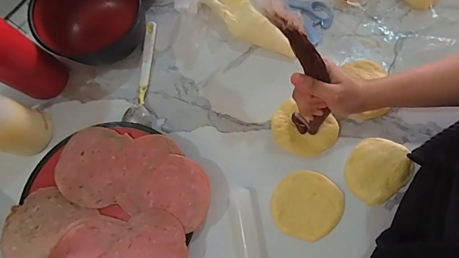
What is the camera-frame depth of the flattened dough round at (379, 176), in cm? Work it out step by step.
Edges: (344, 171), (413, 171)
Real size parallel to the image plane ~ 9.3 cm
Size in pixels = 413 - 344 = 69 px
Focal length ~ 340 px
Depth = focal length * real size / size in pixels = 340 * 9.3 / 69 = 45.8 cm
